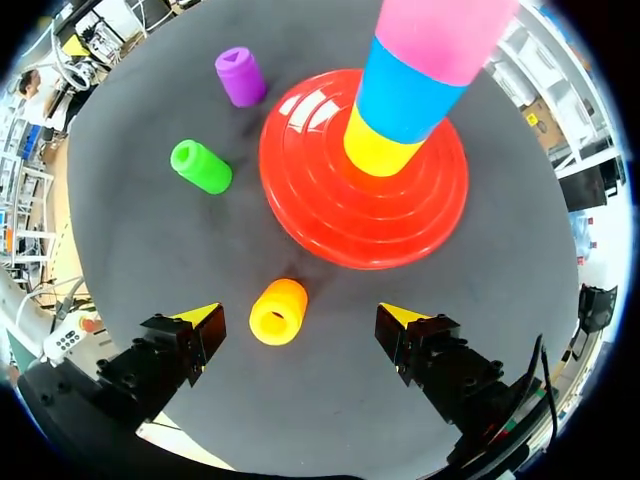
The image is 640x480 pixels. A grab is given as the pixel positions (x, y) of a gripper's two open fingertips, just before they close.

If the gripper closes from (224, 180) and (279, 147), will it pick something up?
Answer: No

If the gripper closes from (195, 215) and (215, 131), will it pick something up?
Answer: Yes

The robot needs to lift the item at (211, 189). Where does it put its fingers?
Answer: [[190, 196], [225, 144]]

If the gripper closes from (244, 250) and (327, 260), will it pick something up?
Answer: No

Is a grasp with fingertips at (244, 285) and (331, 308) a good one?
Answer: Yes

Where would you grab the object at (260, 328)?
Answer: [[251, 283], [317, 325]]

